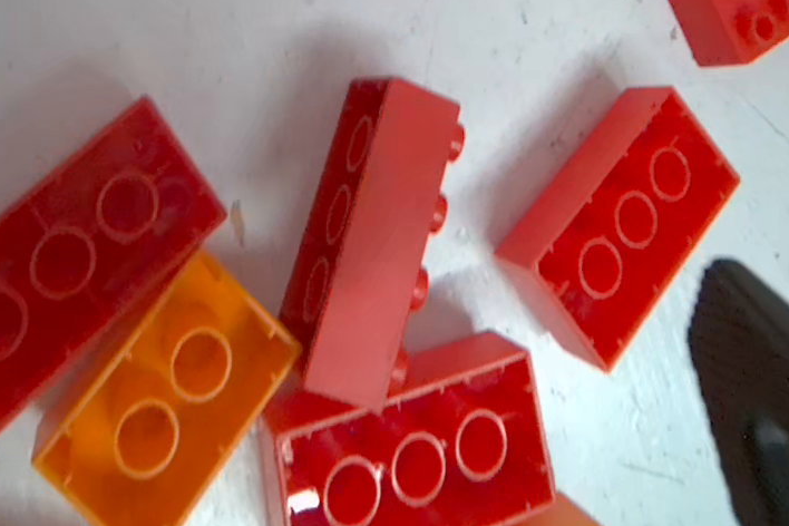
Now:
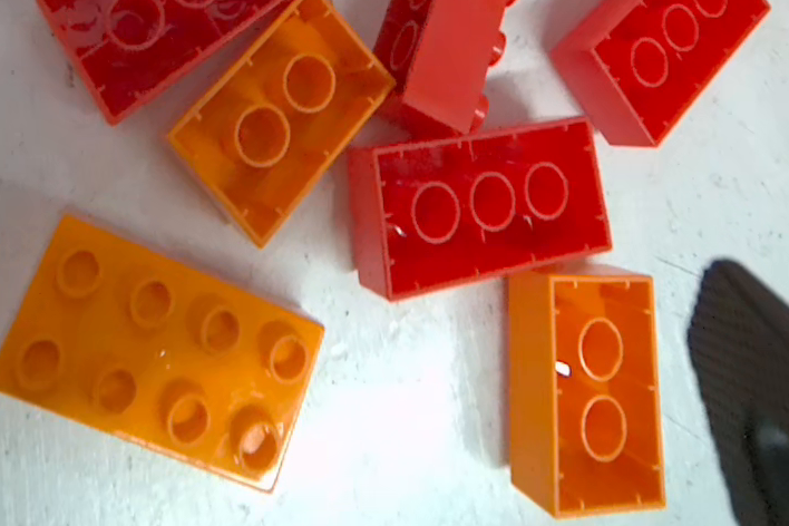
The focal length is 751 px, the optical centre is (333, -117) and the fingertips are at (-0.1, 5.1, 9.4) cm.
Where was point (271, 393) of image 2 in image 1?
out of view
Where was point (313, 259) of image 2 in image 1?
out of view
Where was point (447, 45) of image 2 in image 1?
[357, 302]
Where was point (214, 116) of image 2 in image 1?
[89, 426]
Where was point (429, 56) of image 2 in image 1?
[337, 314]
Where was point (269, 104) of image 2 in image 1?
[154, 399]
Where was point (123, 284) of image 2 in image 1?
out of view
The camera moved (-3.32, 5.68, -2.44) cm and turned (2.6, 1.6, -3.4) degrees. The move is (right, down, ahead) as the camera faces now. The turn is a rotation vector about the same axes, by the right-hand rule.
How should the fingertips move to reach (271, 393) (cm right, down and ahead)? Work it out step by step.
In image 1: out of view, so can't triangulate
Depth by eye: about 16.2 cm
Right of the camera: about -1.3 cm
Down from the camera: about 10.3 cm
From the fingertips = (right, down, depth) - fingertips = (-1.3, 10.3, 16.2) - (-0.1, 5.1, 9.4) = (-1.2, 5.2, 6.8) cm
Would the fingertips close on that exact spot? no
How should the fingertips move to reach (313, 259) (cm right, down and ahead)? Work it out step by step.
In image 1: out of view, so can't triangulate
Depth by eye: about 19.0 cm
Right of the camera: about -0.5 cm
Down from the camera: about 8.9 cm
From the fingertips = (right, down, depth) - fingertips = (-0.5, 8.9, 19.0) - (-0.1, 5.1, 9.4) = (-0.4, 3.8, 9.6) cm
Would the fingertips close on that exact spot? no
